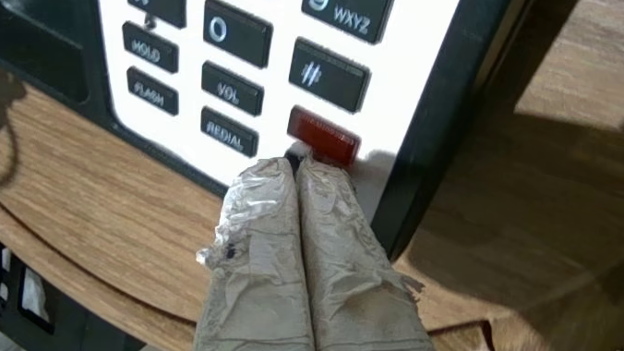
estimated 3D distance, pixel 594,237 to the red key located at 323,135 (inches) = 2.7
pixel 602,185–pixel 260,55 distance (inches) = 3.1
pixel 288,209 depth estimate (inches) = 4.3
